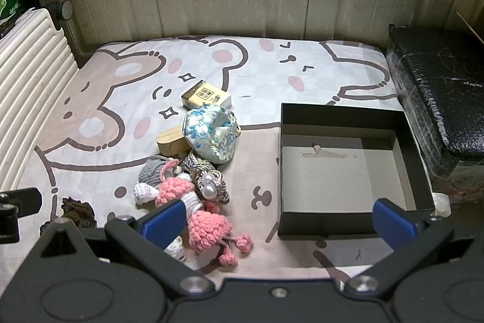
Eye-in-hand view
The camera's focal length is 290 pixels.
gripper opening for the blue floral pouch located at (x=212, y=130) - 8.8 centimeters
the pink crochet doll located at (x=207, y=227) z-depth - 32.0 centimeters
